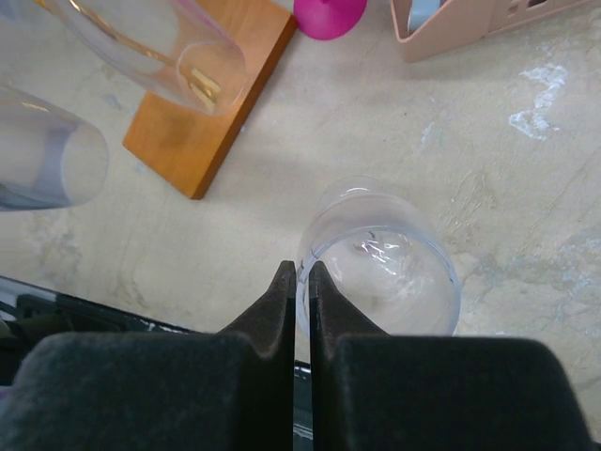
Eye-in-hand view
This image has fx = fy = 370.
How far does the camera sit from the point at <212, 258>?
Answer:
around 411 millimeters
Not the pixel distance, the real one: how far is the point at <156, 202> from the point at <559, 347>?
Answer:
around 428 millimeters
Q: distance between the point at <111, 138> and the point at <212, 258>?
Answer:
around 211 millimeters
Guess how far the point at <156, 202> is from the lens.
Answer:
around 438 millimeters
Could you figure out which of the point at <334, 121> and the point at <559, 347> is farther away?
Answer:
the point at <334, 121>
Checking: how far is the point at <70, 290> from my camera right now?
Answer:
around 496 millimeters
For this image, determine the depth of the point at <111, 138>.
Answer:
around 461 millimeters
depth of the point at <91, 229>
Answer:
around 478 millimeters
